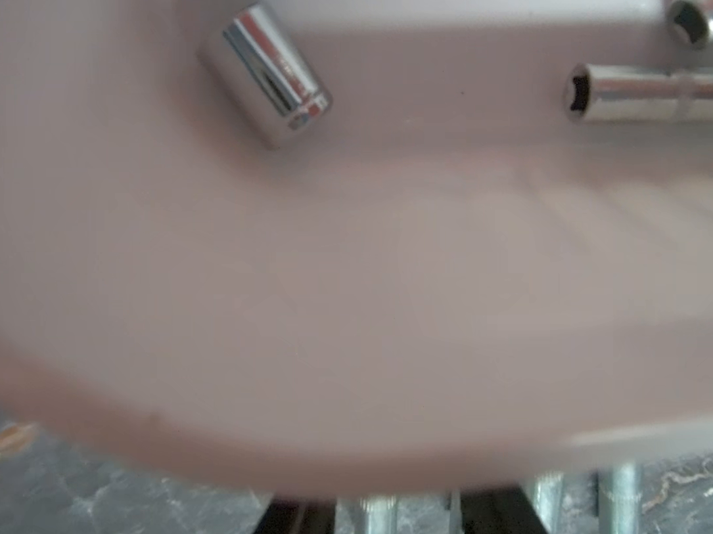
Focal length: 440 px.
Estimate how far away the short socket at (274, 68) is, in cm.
7.7
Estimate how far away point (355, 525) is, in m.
0.128
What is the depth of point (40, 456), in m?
0.109
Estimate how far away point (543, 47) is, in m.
0.093
